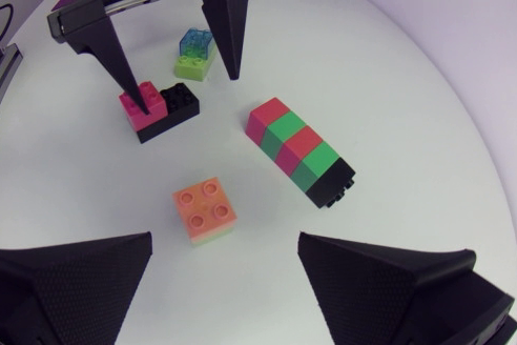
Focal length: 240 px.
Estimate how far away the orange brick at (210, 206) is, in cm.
14.9
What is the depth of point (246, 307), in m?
0.155
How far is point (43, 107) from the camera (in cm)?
22.0
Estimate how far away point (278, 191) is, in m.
0.196
